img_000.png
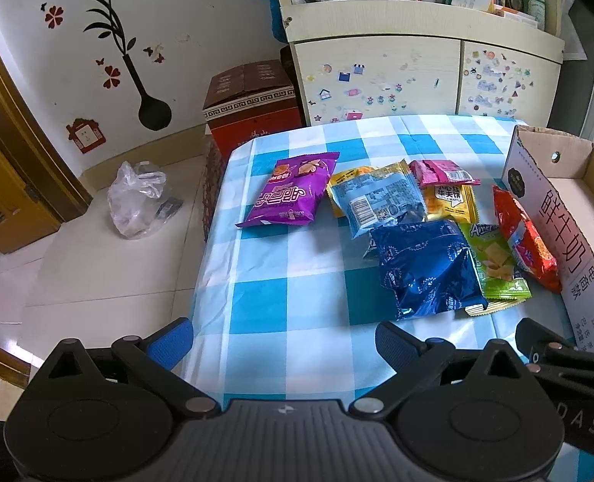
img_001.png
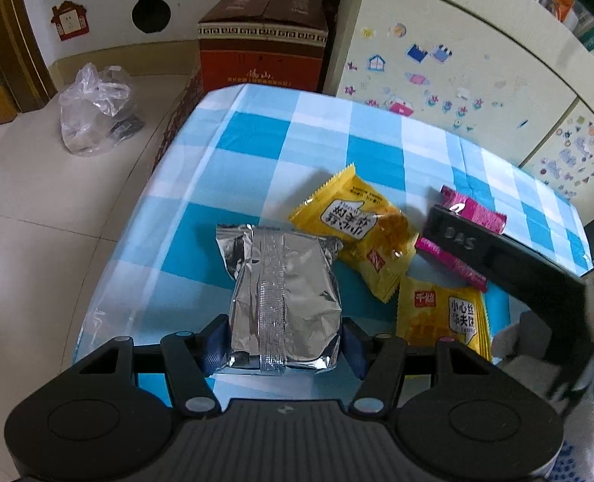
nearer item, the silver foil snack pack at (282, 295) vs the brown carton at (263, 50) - The silver foil snack pack.
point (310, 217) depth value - 18.8 cm.
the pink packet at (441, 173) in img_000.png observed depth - 27.6 cm.
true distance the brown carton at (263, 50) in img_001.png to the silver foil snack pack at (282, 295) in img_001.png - 42.1 cm.
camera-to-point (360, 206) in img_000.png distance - 25.7 cm.
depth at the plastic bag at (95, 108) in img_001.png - 43.6 cm.
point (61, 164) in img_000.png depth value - 81.5 cm.
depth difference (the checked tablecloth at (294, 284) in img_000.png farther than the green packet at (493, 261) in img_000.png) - 6.1 cm.
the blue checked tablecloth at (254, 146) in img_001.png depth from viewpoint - 22.8 cm.
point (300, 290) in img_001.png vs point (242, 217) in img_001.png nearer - Point (300, 290) in img_001.png.
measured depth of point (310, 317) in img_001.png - 12.7 cm.
